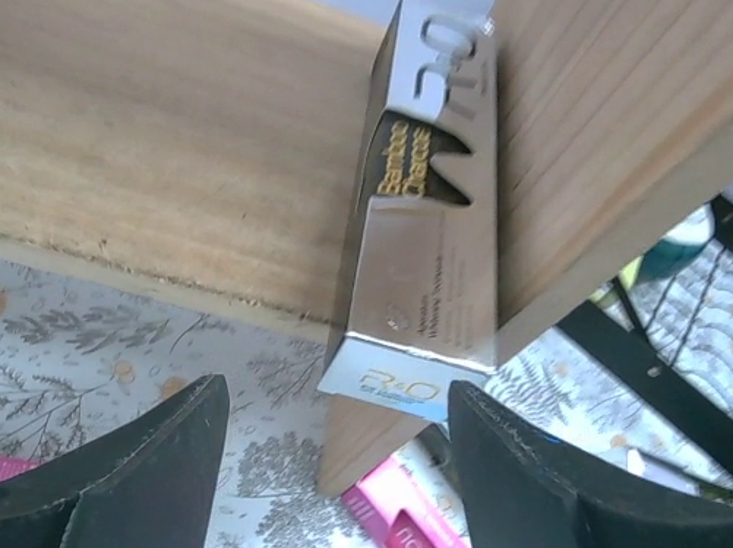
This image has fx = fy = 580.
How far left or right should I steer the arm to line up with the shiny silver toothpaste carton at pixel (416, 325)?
right by 2.2 cm

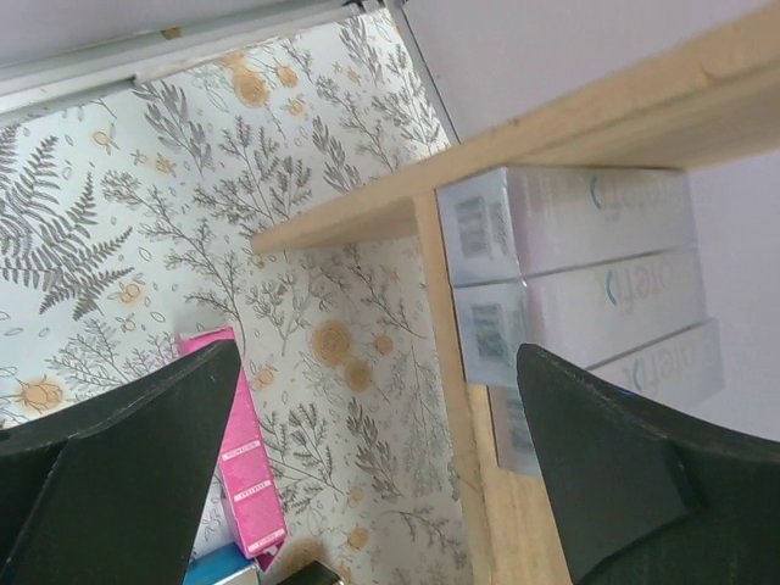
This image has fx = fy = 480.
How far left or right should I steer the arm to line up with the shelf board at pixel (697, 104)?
right by 9.1 cm

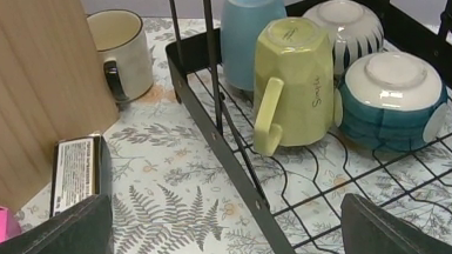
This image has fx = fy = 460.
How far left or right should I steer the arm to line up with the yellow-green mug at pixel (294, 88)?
right by 6.1 cm

